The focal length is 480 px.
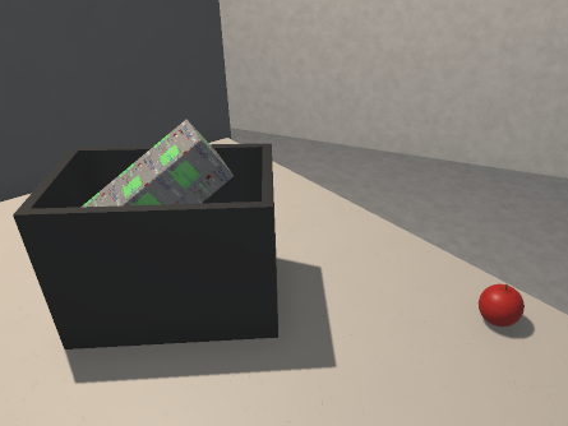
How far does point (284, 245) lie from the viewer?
904mm

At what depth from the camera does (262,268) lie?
634mm

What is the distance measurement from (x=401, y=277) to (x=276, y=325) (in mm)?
251

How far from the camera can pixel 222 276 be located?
25.15 inches

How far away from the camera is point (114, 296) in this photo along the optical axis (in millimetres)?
650

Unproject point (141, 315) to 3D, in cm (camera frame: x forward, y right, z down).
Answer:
(66.9, -19.4, 14.1)

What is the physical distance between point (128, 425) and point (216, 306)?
17.7cm

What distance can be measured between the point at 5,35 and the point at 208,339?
71.7cm

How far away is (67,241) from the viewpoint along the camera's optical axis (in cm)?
60.5

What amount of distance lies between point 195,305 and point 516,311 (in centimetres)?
45.5

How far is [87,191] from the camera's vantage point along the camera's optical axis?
2.533ft

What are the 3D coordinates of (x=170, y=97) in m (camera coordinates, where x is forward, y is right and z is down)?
(1.222, -0.277, -0.283)

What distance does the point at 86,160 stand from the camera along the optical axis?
29.63 inches

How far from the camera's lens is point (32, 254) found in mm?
613

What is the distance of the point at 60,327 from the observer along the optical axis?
67.4 cm

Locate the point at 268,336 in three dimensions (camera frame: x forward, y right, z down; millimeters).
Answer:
(697, -22, 179)
